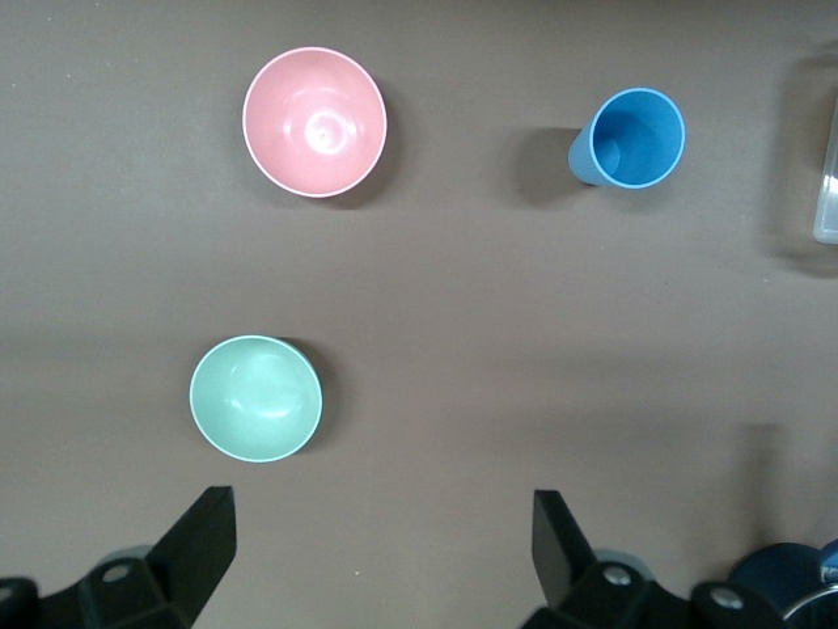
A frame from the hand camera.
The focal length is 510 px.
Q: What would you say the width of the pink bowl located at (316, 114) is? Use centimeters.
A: About 13.5 centimeters across.
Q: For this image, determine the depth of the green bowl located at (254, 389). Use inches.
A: Around 22.3 inches.
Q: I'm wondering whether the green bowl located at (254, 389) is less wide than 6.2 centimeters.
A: No
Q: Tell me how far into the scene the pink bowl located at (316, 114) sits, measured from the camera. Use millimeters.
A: Around 513 millimeters.
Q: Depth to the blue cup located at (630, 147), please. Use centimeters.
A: Roughly 51.1 centimeters.
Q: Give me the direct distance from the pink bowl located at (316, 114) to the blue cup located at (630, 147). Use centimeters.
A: About 32.1 centimeters apart.
